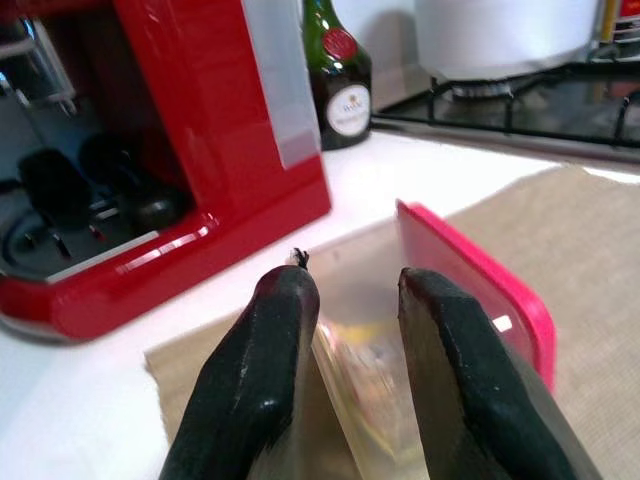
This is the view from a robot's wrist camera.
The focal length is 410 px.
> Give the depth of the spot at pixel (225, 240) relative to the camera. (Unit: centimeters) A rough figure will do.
29 cm
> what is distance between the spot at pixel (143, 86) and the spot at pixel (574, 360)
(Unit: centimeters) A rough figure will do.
27 cm
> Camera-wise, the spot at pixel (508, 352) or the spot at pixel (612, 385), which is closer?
The spot at pixel (508, 352)
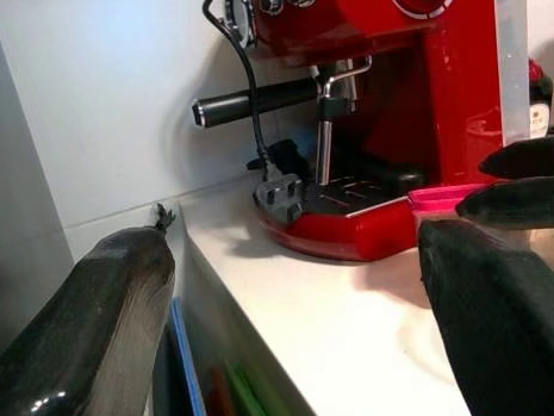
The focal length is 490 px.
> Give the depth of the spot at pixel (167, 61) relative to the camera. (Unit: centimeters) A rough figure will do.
57 cm
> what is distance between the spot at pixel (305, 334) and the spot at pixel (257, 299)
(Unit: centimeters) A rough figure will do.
7 cm
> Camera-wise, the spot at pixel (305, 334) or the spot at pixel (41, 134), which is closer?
The spot at pixel (305, 334)
